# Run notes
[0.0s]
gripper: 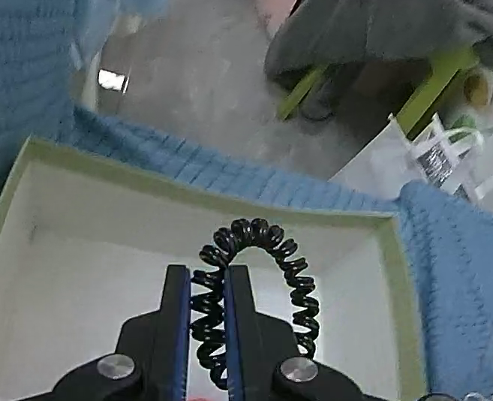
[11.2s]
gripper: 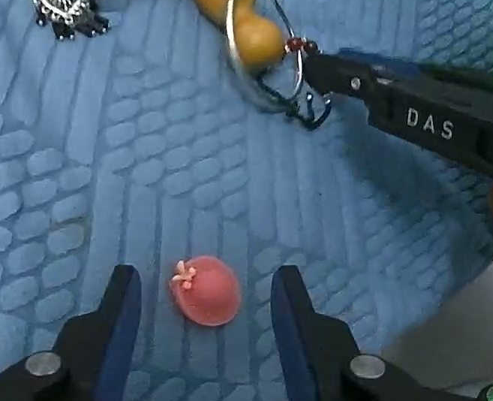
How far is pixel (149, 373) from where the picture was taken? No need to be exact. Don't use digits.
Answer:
one hundred thirty-five millimetres
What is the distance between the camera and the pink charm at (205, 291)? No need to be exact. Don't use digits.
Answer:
one hundred fifty-four millimetres
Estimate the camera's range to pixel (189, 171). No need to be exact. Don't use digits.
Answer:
one hundred seventy-four millimetres
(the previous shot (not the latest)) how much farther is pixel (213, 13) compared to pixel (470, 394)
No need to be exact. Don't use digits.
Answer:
eight hundred fifty-one millimetres
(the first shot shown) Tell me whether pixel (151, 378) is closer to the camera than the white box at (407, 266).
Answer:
yep
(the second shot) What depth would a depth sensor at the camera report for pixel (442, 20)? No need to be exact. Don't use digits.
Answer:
two hundred seventy-three millimetres
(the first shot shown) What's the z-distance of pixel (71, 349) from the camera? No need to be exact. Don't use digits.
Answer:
two hundred eighty-three millimetres
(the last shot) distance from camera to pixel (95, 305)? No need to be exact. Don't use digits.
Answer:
one hundred thirty-four millimetres
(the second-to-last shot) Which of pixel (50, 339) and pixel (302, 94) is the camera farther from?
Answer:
pixel (302, 94)
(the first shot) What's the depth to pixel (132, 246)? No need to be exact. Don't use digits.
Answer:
three hundred thirty-six millimetres
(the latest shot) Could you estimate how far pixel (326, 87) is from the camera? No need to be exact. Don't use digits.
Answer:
two hundred twenty-one millimetres
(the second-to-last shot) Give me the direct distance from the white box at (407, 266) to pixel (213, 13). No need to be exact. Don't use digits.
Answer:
one thousand one hundred twenty-three millimetres
